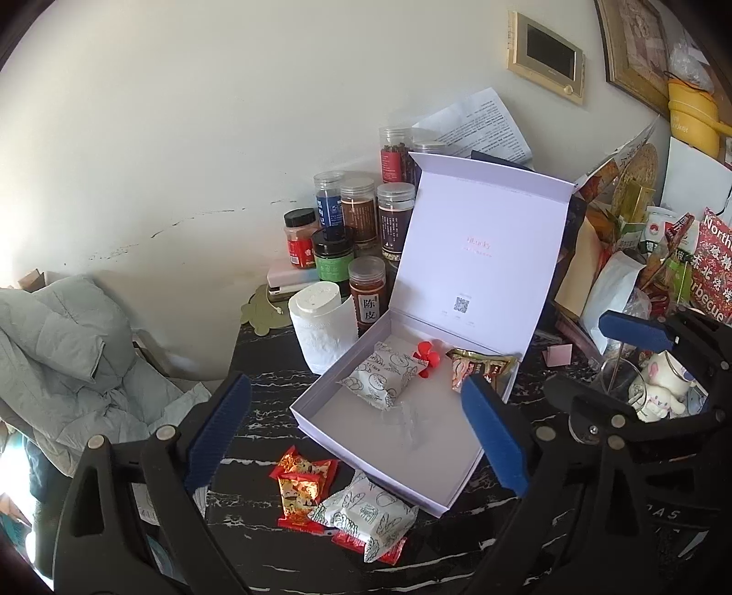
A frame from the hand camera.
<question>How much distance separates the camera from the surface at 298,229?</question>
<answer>around 19.7 in</answer>
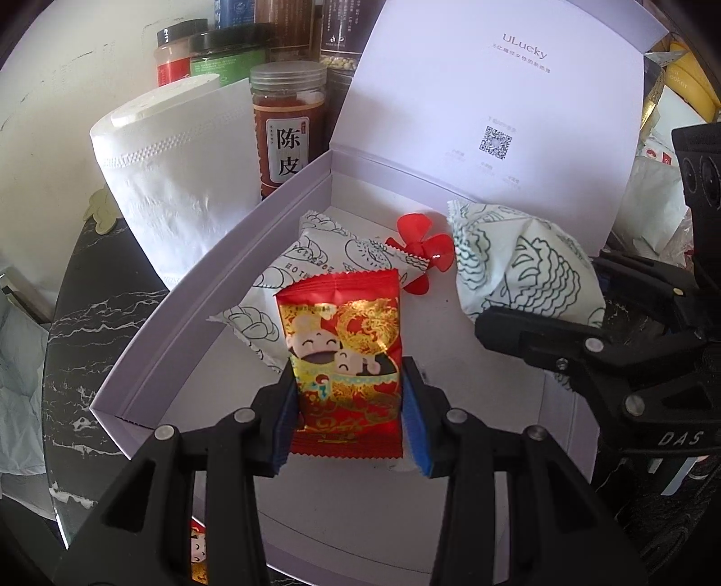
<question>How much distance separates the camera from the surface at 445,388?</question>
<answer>around 6.0 in</answer>
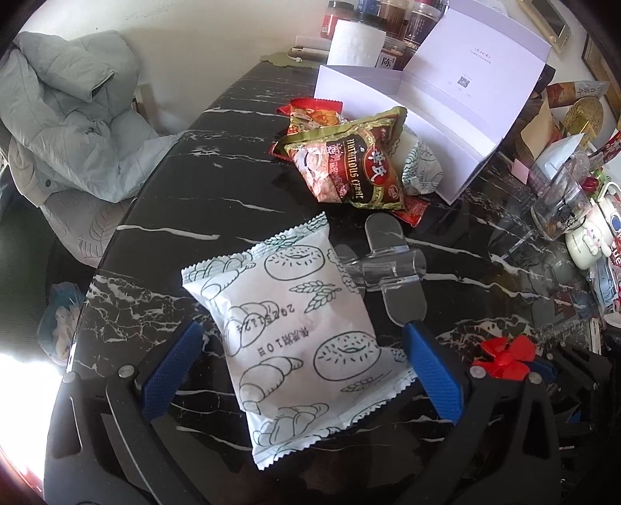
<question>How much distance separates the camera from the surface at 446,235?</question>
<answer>around 7.3 in</answer>
